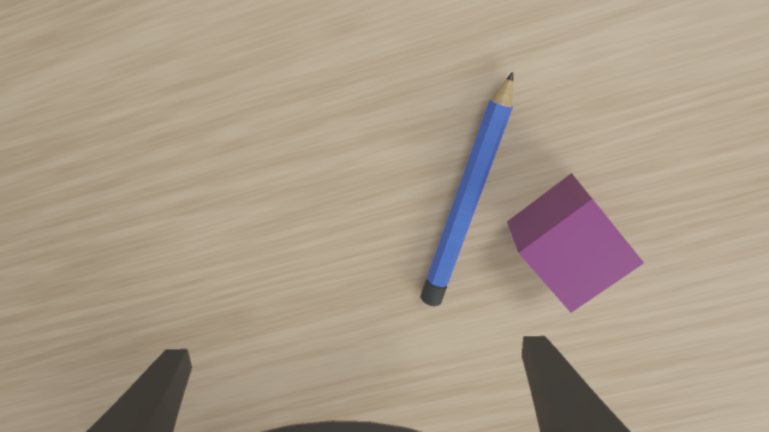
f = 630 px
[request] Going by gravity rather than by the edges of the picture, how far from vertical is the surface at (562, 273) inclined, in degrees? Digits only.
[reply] 90
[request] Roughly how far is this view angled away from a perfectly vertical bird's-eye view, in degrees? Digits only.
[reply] 21
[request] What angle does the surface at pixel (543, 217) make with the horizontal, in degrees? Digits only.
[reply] 90
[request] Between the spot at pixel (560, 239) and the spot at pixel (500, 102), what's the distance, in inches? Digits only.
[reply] 2
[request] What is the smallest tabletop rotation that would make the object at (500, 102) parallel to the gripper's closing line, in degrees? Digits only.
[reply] 71
